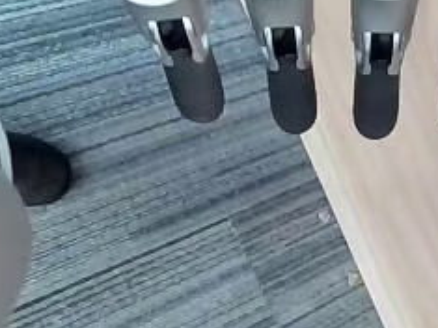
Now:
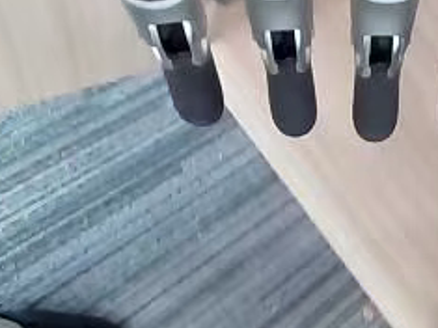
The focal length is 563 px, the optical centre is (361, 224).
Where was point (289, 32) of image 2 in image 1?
on the gripper
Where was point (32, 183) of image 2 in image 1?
out of view
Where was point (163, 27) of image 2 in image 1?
on the gripper
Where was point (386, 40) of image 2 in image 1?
on the gripper
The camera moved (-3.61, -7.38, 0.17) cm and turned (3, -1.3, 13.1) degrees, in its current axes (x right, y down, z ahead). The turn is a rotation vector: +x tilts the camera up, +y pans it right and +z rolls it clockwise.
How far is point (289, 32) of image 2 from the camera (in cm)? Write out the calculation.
Same point in image 1: it moves with the camera, so can't triangulate
Estimated depth ≈ 14.2 cm
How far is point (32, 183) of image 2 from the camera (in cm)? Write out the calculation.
Same point in image 1: out of view, so can't triangulate
Estimated depth ≈ 55.8 cm
